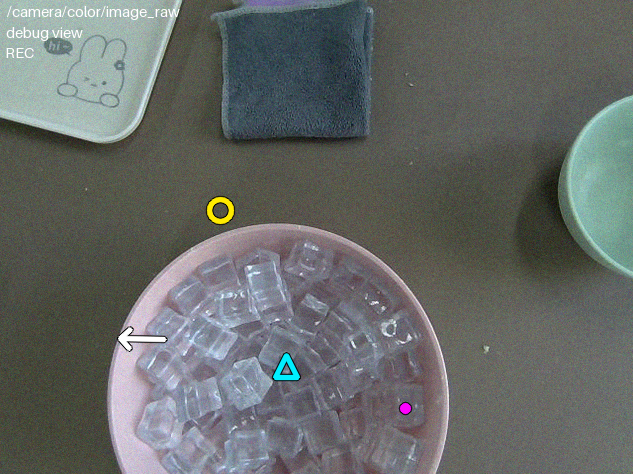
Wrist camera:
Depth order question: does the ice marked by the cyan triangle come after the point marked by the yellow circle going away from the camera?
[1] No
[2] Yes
1
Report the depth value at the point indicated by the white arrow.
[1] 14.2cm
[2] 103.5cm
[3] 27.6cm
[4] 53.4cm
3
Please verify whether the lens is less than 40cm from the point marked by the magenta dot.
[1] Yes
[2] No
1
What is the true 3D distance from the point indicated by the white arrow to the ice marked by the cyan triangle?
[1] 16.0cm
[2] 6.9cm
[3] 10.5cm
3
